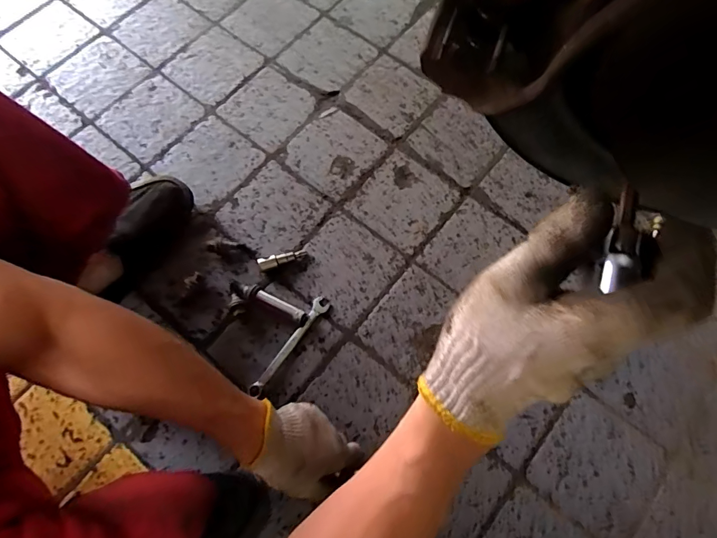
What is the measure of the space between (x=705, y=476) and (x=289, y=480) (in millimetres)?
551

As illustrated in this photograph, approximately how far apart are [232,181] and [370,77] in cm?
32.2

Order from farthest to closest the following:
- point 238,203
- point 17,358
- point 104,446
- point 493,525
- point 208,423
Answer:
point 238,203, point 104,446, point 493,525, point 208,423, point 17,358

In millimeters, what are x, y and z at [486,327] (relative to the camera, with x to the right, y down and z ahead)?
(66, 30, 208)

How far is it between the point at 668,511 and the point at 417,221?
0.539 metres

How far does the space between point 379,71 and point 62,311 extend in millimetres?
661

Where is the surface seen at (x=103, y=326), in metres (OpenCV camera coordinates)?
(-0.213, 0.049, 0.379)

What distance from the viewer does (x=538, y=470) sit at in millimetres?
547

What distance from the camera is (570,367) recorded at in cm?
19.6

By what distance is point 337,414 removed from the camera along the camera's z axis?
601mm

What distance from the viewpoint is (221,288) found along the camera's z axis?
688mm

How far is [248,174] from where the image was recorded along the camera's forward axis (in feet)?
2.459

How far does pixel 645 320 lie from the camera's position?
174mm

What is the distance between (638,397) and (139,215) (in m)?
0.783

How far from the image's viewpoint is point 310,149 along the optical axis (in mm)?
752

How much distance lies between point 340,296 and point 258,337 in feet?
0.448

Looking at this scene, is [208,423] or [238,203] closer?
[208,423]

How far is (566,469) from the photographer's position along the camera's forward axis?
1.790ft

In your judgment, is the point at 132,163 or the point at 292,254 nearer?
the point at 292,254

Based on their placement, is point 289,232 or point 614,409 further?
point 289,232

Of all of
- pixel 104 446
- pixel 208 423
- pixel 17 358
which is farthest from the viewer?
pixel 104 446

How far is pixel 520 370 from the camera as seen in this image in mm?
201

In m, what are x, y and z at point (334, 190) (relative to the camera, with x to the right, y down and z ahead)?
(-0.039, -0.135, 0.723)
